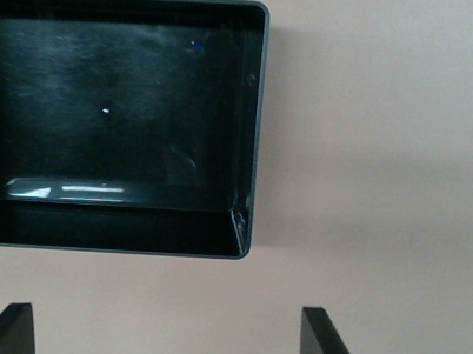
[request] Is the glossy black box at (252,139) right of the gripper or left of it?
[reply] Should be right.
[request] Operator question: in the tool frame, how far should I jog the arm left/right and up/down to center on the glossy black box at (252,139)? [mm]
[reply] Shift 62 mm to the right and 40 mm up.
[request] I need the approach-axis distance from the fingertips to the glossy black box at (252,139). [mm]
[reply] Roughly 280 mm ahead of the tips.
